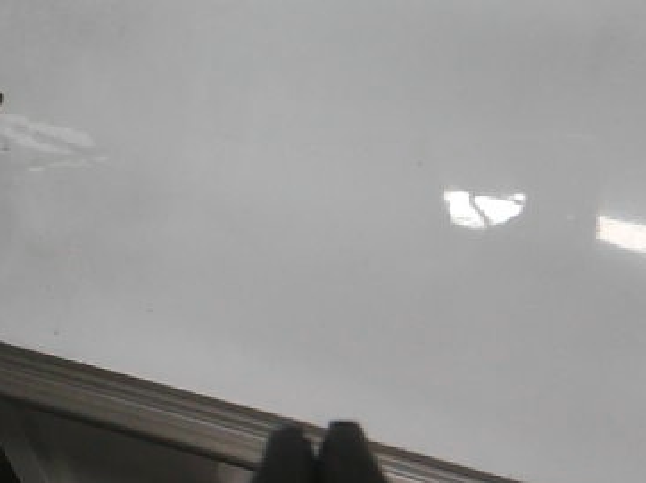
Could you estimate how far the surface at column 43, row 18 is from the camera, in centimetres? 29.8 centimetres
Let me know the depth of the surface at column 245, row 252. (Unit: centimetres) 28.8 centimetres
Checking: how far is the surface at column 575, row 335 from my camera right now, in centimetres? 26.6 centimetres
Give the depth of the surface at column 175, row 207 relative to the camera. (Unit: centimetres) 29.3 centimetres
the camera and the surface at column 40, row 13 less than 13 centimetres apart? no
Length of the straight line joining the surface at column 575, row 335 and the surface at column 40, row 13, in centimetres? 20.5 centimetres
